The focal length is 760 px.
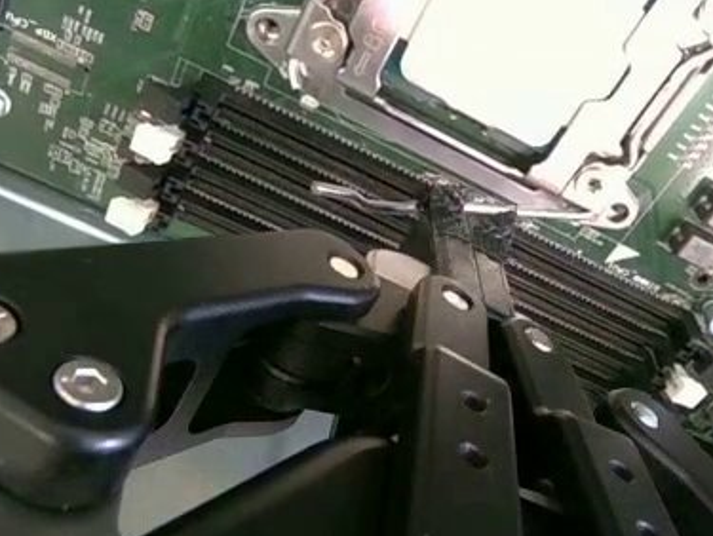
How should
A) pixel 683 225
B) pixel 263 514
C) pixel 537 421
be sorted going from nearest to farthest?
pixel 263 514, pixel 537 421, pixel 683 225

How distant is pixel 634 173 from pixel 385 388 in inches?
4.00

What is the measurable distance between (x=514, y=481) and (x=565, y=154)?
0.108 metres

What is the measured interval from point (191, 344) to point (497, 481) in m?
0.039

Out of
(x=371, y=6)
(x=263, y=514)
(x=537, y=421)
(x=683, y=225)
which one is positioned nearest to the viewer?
(x=263, y=514)

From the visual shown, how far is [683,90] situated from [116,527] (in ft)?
0.478

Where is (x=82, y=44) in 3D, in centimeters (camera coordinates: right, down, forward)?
(-6.2, -5.0, 17.5)

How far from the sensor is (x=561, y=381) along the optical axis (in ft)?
0.370

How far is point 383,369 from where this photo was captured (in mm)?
112

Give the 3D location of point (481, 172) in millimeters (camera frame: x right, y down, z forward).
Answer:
(30, -23, 181)

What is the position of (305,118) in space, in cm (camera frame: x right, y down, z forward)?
(-1.2, -3.5, 17.9)

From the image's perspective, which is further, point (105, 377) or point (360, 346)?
point (360, 346)

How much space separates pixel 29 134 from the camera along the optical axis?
0.617 feet

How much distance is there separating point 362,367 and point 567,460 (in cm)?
3.3

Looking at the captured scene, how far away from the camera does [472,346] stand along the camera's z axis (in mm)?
107

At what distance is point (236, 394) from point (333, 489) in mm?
32

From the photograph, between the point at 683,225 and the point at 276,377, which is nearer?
the point at 276,377

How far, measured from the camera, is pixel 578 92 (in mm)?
163

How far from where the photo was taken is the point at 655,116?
0.167m

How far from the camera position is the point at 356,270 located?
114 mm

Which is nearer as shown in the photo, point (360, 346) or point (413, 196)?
point (360, 346)

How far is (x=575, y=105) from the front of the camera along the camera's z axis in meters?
0.165

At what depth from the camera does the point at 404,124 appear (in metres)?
0.175
